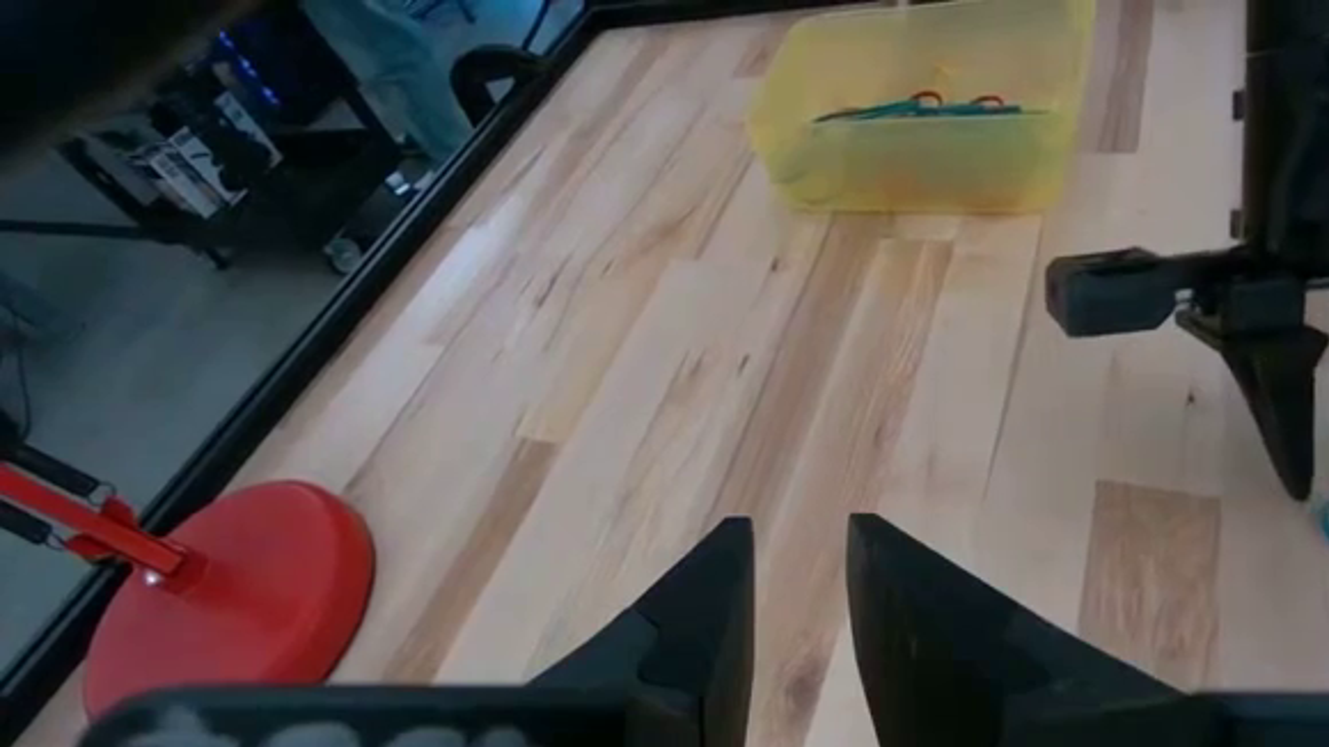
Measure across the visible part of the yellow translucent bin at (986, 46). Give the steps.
Physical size ≈ 19.0 cm
Opposite edges: (752, 106), (1080, 106)
Size in the image = 1080 - 752 = 328 px
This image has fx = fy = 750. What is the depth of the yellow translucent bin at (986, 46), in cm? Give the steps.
Distance from the camera = focal length · physical size / size in the image = 750 · 19.0 / 328 = 43.4 cm
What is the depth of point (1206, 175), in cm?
40.6
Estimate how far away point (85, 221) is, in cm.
275.8
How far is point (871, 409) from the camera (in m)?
0.37
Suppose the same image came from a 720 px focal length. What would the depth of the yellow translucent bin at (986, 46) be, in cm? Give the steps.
Distance from the camera = focal length · physical size / size in the image = 720 · 19.0 / 328 = 41.7 cm
